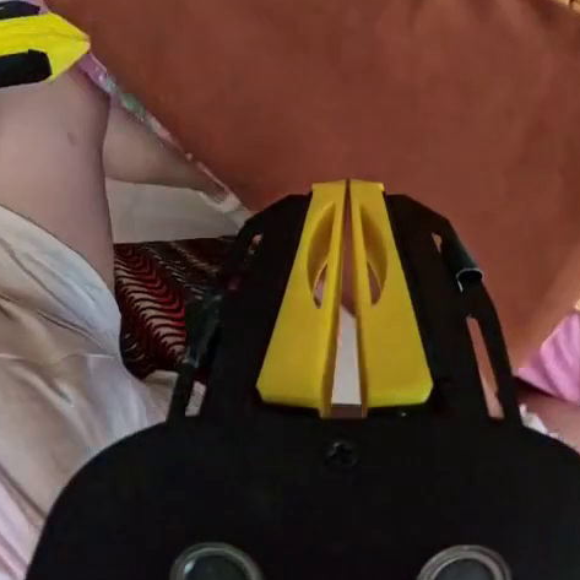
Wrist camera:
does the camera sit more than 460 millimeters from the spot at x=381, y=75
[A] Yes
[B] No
B
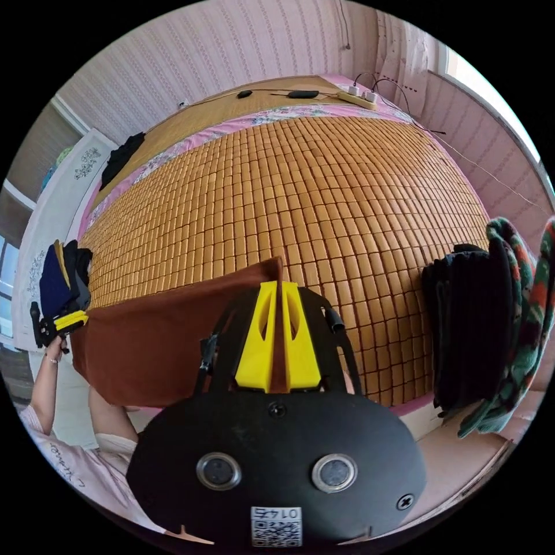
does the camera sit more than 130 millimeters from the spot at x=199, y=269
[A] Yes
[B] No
A
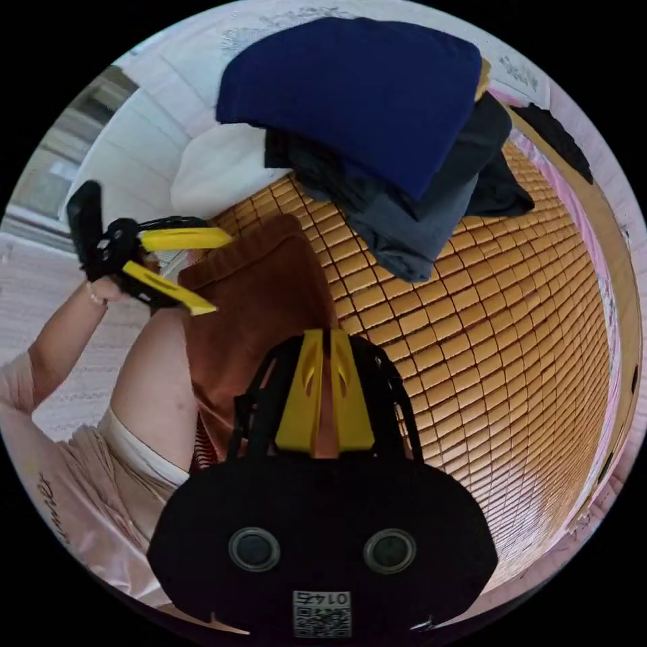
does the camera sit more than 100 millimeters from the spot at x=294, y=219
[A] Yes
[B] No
A
